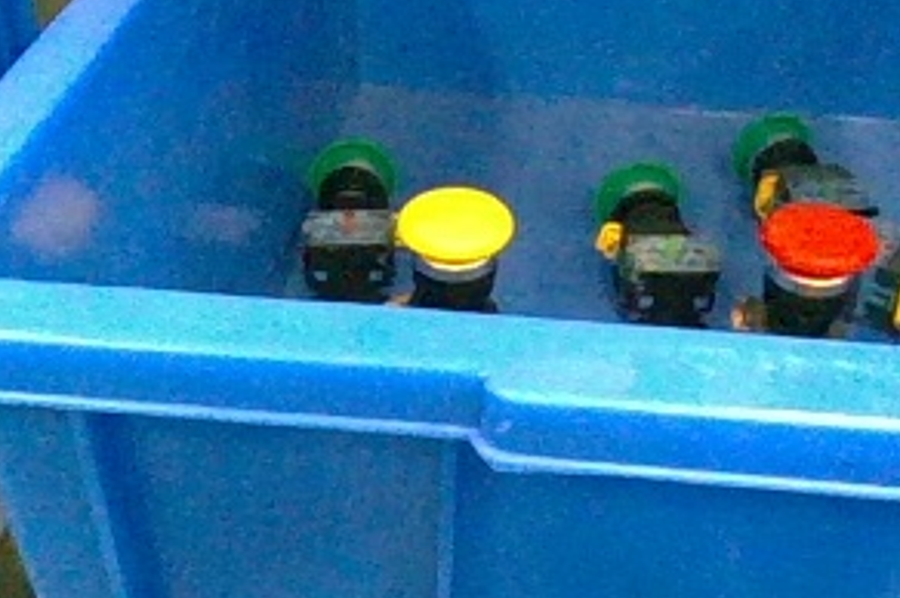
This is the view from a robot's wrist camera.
Operator: Tell me the width of the yellow button @ x=448, y=226 in the real world.
Robot: about 41 millimetres
Operator: For this image, determine the depth of the yellow button @ x=448, y=226.
Robot: about 443 millimetres
